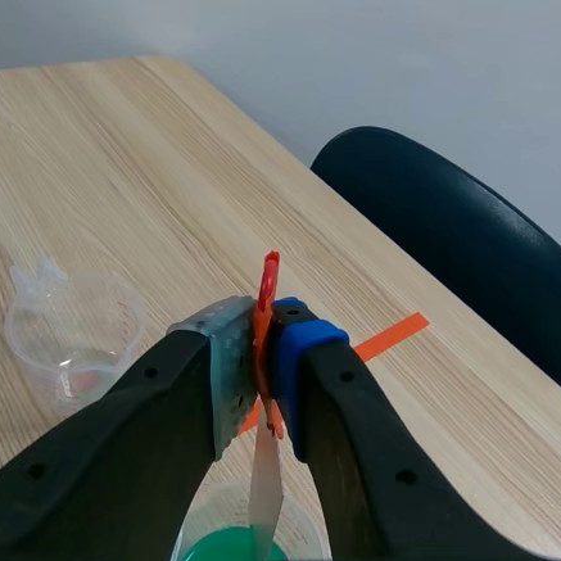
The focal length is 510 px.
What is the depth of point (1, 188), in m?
0.552
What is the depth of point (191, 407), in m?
0.095
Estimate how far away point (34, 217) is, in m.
0.531
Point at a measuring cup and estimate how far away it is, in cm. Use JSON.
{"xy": [73, 326], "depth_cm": 44.3}
